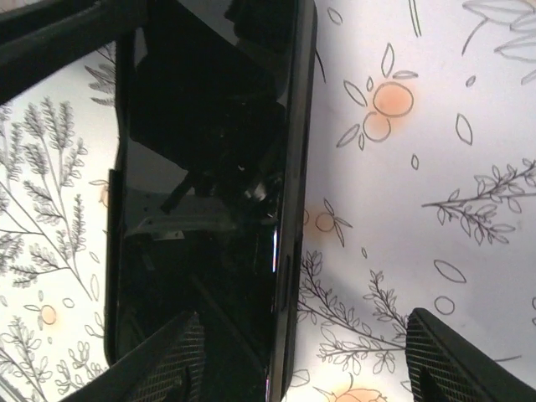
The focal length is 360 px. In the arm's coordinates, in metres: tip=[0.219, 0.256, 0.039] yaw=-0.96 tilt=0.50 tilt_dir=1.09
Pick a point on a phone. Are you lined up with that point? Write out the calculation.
Phone: at (216, 60)
Where the gripper would land: (331, 299)
Error right in the image ≈ -0.036 m
Error up in the image ≈ 0.083 m
Image right, in the arm's axes = (cos(yaw), sin(yaw)) = (cos(-0.96), sin(-0.96)) = (0.574, -0.819)
Image up, in the arm's axes = (-sin(yaw), cos(yaw)) = (0.819, 0.574)
Move = error right × image right + error up × image up = -0.036 × (0.574, -0.819) + 0.083 × (0.819, 0.574) = (0.047, 0.077) m
New position = tip + move = (0.219, 0.256) + (0.047, 0.077) = (0.266, 0.333) m
Length of the move = √(0.047² + 0.077²) = 0.090 m
Lined up (within 0.02 m)? 0.090 ≥ 0.02, so no
